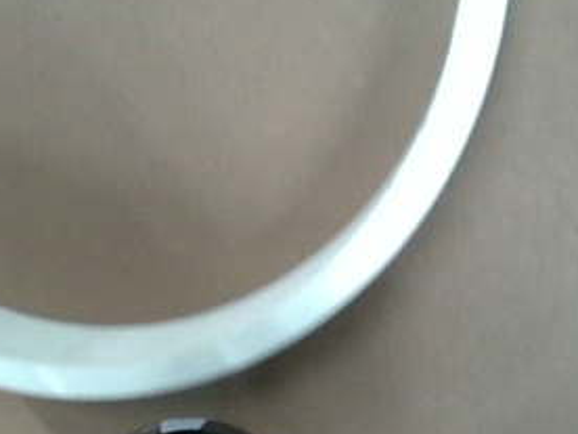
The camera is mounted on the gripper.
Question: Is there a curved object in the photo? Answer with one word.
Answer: Yes

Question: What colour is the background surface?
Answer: The background surface is brown.

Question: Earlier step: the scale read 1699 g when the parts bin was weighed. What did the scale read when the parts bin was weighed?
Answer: 1699 g

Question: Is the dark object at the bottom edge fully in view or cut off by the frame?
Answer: Cut off by the frame

Question: From the camera, how far is the white curved bracket near (187, 355)? Roughly is fine.
Answer: Roughly 16cm from the viewpoint.

